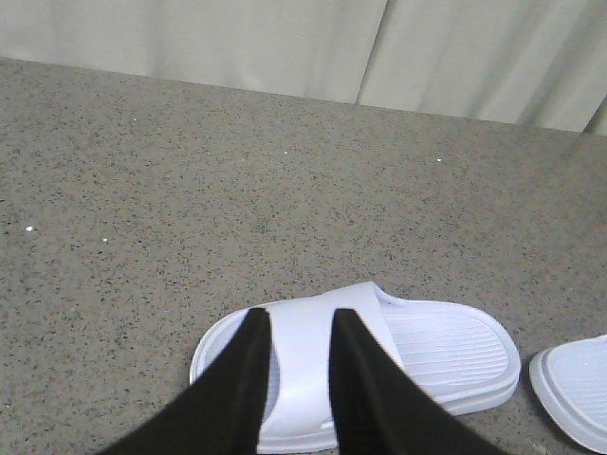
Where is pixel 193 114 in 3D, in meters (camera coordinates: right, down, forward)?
(-0.118, -0.100, 0.498)

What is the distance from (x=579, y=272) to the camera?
0.460m

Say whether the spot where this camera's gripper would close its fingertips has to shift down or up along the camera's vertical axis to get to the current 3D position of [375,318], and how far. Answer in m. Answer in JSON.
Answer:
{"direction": "down", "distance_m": 0.035}

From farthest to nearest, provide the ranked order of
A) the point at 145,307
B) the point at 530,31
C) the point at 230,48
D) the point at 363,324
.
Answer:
the point at 530,31, the point at 230,48, the point at 145,307, the point at 363,324

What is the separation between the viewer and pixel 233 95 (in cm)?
54.5

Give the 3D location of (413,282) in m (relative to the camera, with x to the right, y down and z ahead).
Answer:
(0.093, 0.063, 0.399)

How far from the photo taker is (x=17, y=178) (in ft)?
1.238

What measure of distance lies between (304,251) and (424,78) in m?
0.334

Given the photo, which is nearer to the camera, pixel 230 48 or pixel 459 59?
pixel 230 48

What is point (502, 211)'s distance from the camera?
0.503 metres

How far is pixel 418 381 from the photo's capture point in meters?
0.309

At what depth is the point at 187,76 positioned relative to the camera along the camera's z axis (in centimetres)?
55.4

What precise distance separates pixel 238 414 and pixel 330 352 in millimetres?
39

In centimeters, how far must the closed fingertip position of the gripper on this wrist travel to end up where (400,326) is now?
23.4

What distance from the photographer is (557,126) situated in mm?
696

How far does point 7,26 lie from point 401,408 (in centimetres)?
54.3

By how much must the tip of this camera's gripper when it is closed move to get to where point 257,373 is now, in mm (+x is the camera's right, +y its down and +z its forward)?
(-8, -3, -32)

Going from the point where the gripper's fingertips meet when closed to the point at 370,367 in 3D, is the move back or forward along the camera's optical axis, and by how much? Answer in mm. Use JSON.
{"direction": "back", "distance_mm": 31}

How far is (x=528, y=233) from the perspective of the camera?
48.7 centimetres

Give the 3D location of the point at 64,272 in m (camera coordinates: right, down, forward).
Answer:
(-0.166, 0.044, 0.327)

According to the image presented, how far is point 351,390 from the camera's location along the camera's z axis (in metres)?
0.084

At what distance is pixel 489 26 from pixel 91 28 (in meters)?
0.461

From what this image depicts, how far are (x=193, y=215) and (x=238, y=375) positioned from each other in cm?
32.5

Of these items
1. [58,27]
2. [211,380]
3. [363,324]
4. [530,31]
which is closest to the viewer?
[211,380]

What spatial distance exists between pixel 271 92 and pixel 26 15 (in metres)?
0.263

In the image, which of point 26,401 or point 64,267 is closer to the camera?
point 26,401

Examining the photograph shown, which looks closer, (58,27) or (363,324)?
(363,324)
